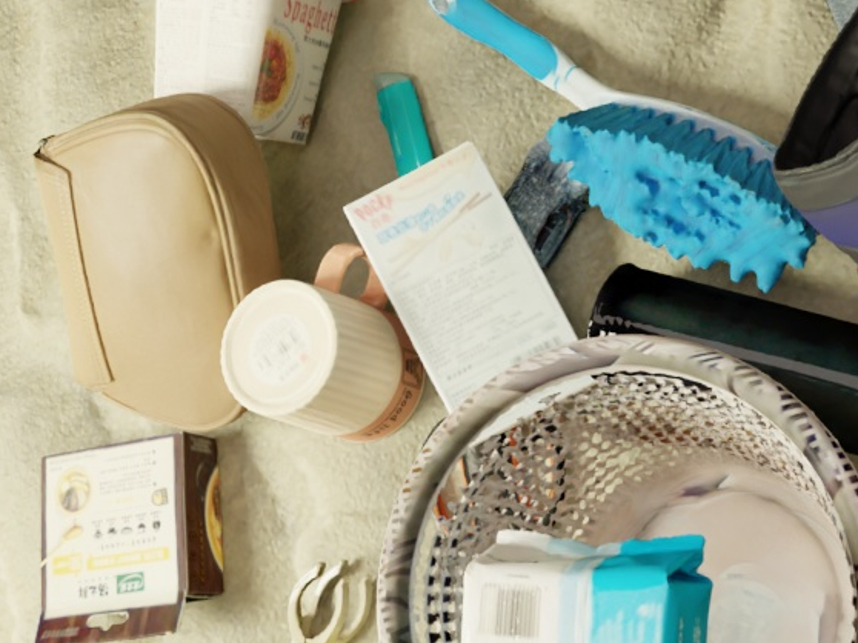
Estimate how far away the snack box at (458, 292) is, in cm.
80.8
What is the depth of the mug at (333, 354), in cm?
83.5
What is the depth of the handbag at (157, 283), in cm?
87.9
